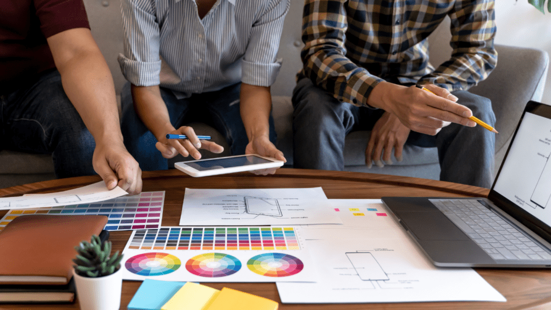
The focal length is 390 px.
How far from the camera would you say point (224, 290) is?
1.40 feet

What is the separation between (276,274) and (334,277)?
0.23ft

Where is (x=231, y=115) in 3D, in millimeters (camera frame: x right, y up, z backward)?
(-136, 121, -1203)

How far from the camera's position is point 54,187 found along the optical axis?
2.46 ft

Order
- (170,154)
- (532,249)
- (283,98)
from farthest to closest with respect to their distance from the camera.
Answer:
(283,98), (170,154), (532,249)

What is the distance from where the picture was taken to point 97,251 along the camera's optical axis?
354 millimetres

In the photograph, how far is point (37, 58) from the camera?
1082 millimetres

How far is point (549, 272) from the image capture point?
0.51 m

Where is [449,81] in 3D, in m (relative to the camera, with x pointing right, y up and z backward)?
(0.51, 0.22, -1.16)

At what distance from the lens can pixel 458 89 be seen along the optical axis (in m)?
1.17

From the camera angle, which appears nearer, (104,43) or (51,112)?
(51,112)

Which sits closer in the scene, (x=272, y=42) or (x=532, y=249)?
(x=532, y=249)

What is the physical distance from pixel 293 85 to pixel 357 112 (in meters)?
0.54

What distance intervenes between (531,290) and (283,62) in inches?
54.2

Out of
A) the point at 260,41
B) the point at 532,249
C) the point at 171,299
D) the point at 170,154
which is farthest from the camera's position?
the point at 260,41

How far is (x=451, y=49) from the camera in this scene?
1.56 metres

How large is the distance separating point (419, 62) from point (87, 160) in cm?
106

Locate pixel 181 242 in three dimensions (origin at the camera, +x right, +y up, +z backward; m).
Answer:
(-0.13, -0.12, -0.55)

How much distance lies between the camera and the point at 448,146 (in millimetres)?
1159

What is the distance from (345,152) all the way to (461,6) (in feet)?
1.86

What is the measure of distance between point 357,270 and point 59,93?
2.96 ft

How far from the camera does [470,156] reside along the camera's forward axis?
1.09 meters

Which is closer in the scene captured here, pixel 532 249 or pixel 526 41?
pixel 532 249
